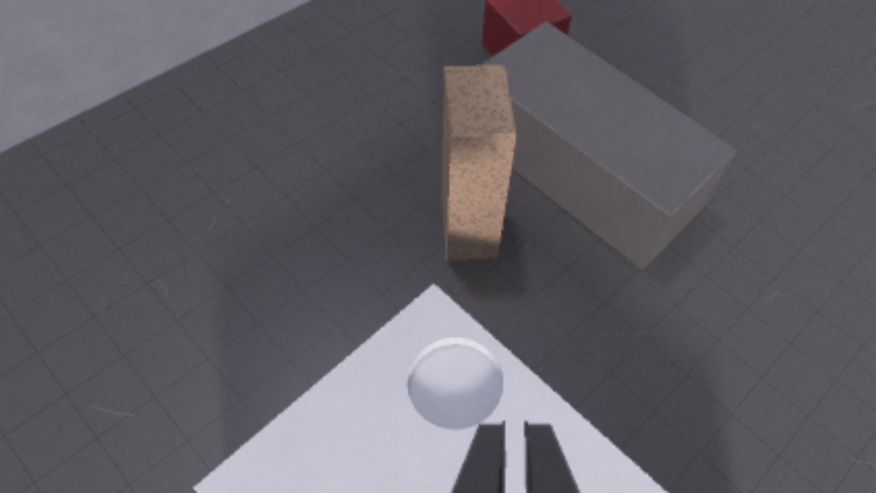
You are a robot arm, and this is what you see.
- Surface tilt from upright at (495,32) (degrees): 0 deg
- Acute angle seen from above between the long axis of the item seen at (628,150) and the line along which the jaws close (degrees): 43 deg
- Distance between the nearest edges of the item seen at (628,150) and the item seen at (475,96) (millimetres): 22 millimetres
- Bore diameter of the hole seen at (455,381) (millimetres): 34 millimetres
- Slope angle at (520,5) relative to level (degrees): 0 deg
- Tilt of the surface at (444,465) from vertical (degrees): 90 deg
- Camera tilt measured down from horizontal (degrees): 58 deg
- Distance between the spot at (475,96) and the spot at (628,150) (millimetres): 83 millimetres
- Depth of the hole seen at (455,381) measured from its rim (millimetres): 6 millimetres
